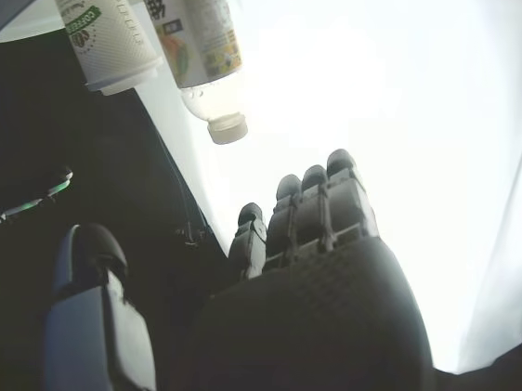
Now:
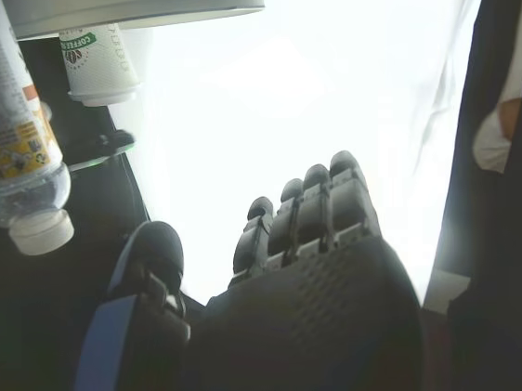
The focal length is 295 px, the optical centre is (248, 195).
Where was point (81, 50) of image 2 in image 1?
[87, 29]
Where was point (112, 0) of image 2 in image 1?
out of view
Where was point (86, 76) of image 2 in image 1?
[98, 59]
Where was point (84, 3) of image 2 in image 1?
out of view
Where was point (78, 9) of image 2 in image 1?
out of view
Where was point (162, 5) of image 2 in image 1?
out of view
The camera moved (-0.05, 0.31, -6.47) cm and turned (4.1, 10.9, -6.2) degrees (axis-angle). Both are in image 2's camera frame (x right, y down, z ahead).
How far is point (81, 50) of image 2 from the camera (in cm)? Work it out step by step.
Same point in image 1: (87, 29)
Lens distortion: too large to triangulate
Depth ≈ 30.5 cm
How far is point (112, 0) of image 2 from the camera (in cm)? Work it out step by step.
Same point in image 1: out of view, so can't triangulate
Depth ≈ 20.4 cm
